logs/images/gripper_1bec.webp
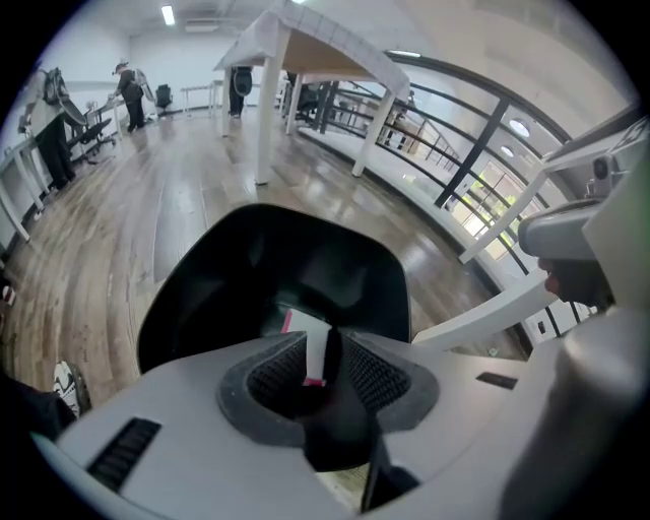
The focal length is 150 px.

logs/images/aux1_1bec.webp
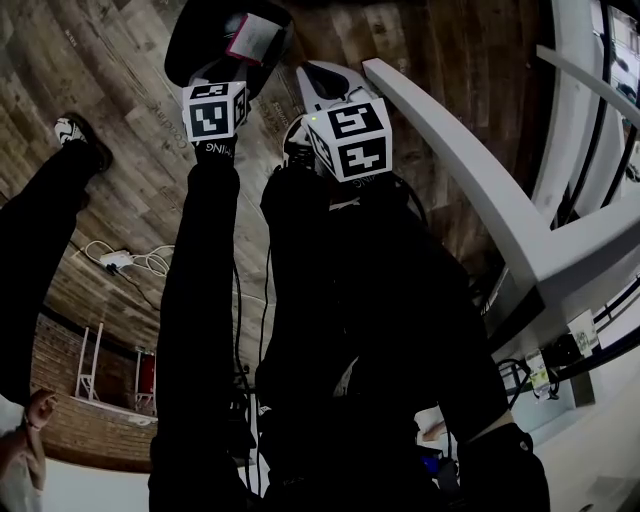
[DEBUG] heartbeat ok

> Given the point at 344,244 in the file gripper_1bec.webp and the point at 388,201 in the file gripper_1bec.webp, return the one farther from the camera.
the point at 388,201 in the file gripper_1bec.webp
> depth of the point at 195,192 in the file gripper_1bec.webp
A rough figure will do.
about 21 inches
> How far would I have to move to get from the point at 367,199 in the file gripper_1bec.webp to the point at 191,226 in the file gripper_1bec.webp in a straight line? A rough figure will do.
about 34 inches
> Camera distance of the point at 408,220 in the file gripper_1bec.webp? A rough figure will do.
about 33 inches
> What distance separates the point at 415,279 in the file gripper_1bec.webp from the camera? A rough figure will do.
about 22 inches
